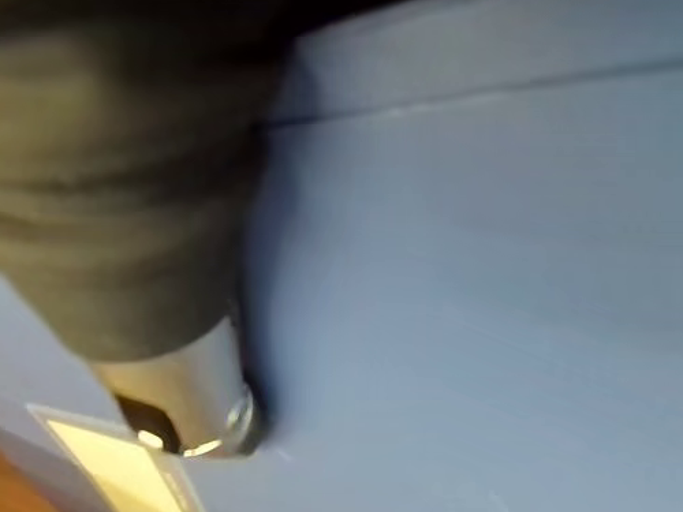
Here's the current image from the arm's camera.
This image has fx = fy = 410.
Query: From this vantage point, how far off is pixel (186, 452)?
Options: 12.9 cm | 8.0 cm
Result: 8.0 cm
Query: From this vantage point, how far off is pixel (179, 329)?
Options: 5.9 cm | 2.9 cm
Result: 5.9 cm
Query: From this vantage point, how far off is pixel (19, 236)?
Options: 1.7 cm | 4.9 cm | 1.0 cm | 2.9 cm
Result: 4.9 cm
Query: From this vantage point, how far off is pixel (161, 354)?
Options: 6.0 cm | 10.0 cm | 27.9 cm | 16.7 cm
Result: 6.0 cm
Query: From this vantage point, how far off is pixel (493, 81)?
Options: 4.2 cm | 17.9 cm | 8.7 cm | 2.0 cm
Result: 4.2 cm
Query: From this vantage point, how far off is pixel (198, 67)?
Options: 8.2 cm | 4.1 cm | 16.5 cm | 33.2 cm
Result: 4.1 cm
